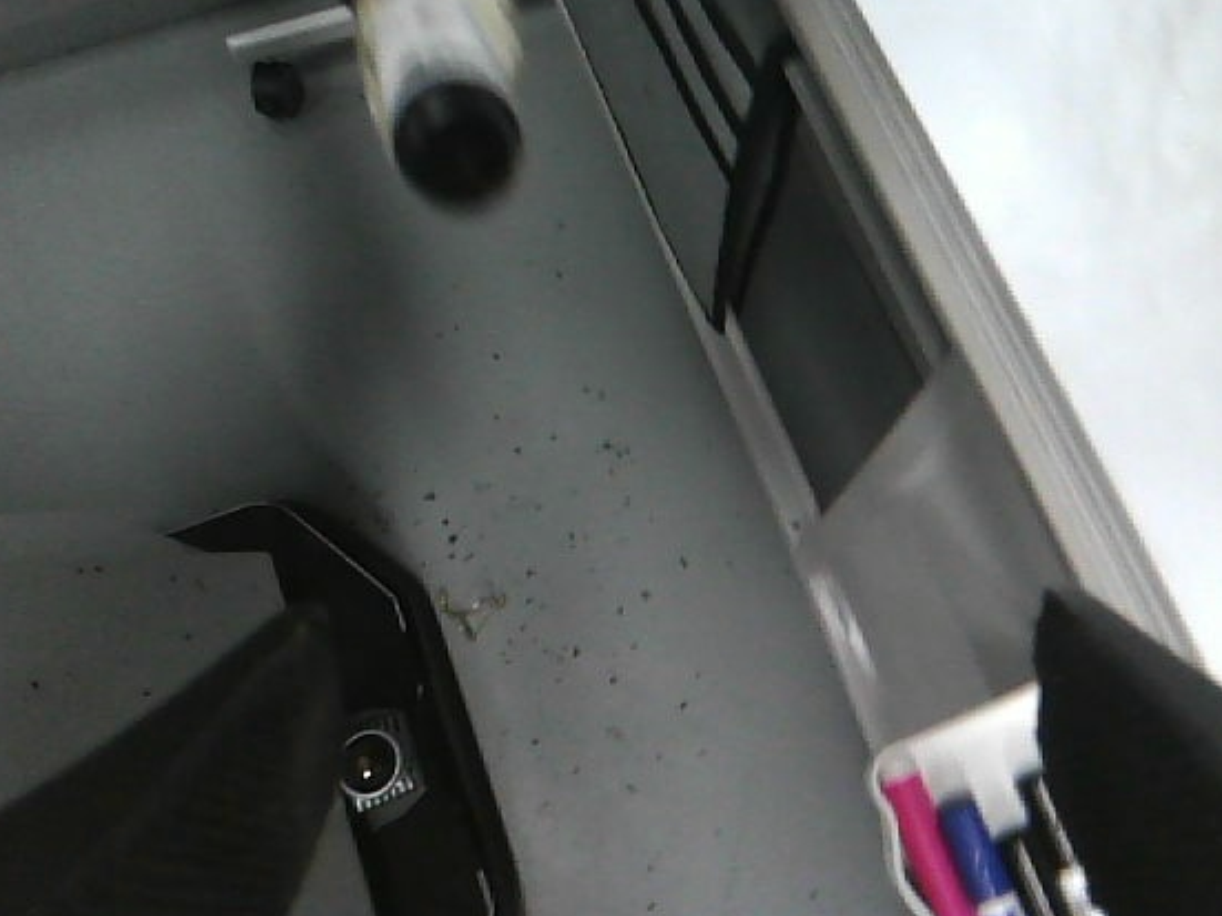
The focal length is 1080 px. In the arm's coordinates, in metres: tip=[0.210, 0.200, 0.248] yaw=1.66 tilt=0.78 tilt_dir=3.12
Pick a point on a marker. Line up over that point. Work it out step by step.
Marker: pixel (985, 879)
Going straight down, the gripper lands at: (587, 843)
Gap right in the picture ~ 0.128 m
Gap up in the picture ~ -0.026 m
Picture right, in the arm's axes = (cos(yaw), sin(yaw)) = (cos(1.66), sin(1.66)) = (-0.089, 0.996)
Picture up, in the arm's axes = (-sin(yaw), cos(yaw)) = (-0.996, -0.089)
Move = gap right * picture right + gap up * picture up = 0.128 * (-0.089, 0.996) + (-0.026) * (-0.996, -0.089) = (0.015, 0.130) m
Goal = tip + move = (0.210, 0.200) + (0.015, 0.130) = (0.225, 0.330) m
Distance to move = sqrt(0.015**2 + 0.130**2) = 0.131 m
Lined up before moving (within 0.02 m)? 0.131 >= 0.02, so no
